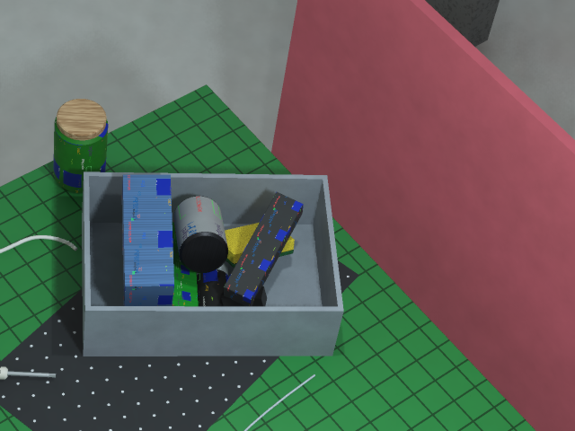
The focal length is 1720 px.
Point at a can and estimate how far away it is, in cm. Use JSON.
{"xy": [200, 234], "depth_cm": 255.5}
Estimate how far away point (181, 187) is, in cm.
268.8
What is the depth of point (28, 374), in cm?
254.1
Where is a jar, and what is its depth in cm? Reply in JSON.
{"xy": [79, 143], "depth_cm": 267.8}
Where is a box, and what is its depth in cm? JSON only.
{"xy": [147, 241], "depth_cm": 254.5}
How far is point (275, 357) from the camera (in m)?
2.626
